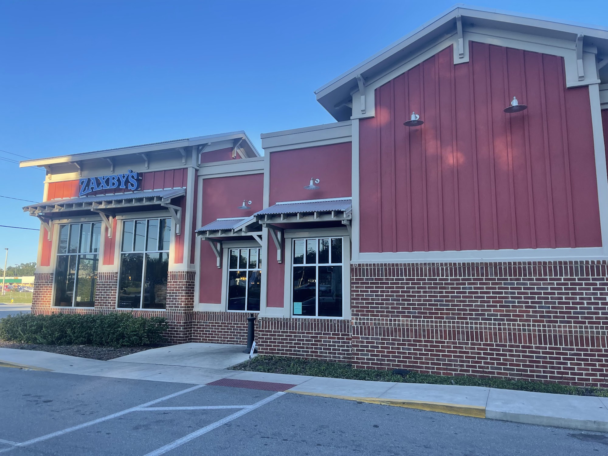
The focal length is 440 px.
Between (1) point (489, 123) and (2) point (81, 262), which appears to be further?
(2) point (81, 262)

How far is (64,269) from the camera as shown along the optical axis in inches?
666

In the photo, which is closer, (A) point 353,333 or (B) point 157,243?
(A) point 353,333

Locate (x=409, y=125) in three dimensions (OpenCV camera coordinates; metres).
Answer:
(2.39, -2.32, 10.01)

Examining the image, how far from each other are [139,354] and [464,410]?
350 inches

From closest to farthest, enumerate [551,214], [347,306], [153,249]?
[551,214], [347,306], [153,249]

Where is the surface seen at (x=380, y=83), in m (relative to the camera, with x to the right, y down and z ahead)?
(1.84, -3.50, 10.70)

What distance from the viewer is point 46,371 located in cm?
1033

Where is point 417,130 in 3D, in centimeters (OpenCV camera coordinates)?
(261, -224, 1017)

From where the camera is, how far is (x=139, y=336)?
520 inches

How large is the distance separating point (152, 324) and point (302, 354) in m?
5.29

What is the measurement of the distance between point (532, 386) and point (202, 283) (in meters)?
9.77

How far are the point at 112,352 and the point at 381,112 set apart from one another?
9.85m

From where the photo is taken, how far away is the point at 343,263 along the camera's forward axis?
11125 millimetres

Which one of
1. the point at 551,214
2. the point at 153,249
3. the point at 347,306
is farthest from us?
the point at 153,249

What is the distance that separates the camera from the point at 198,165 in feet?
49.2

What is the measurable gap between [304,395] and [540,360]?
464 centimetres

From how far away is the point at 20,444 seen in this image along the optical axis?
5.52 meters

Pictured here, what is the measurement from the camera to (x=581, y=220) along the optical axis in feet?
28.1

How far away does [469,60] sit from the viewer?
9906mm

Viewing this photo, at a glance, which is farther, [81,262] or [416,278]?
[81,262]

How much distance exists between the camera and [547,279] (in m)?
8.66

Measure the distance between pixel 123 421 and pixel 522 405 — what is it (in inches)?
239
